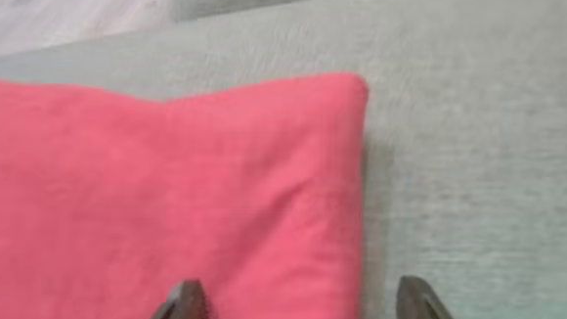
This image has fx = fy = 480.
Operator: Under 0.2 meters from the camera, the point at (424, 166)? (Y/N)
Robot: Y
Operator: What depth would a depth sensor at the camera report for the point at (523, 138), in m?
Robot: 0.138 meters
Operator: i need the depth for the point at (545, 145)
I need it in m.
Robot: 0.134 meters
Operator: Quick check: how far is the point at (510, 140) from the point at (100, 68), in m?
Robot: 0.197 meters
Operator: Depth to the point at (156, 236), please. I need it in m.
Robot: 0.118 meters
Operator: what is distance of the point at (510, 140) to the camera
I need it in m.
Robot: 0.138 meters
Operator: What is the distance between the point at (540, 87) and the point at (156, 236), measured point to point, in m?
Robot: 0.124 meters
